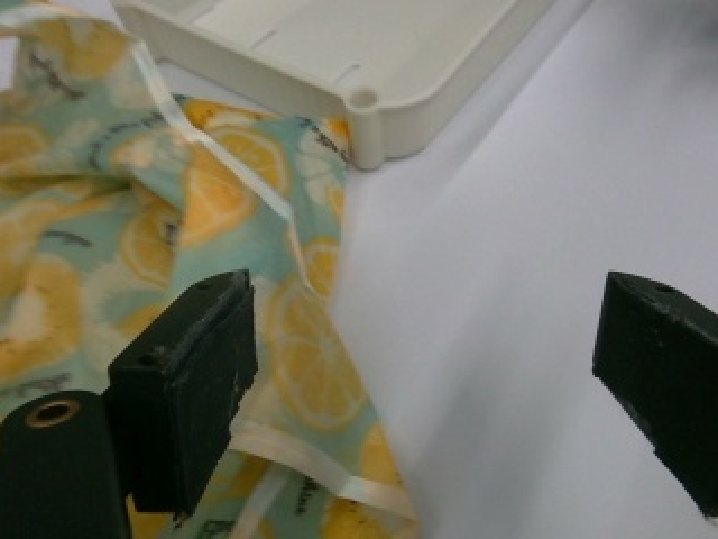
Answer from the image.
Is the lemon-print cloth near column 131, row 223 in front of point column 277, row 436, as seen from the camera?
No
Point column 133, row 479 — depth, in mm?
69
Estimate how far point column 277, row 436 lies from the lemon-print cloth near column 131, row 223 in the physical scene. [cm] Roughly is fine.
10
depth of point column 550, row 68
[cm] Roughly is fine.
27
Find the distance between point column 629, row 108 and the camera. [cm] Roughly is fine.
25
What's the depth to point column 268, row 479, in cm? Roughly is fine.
14
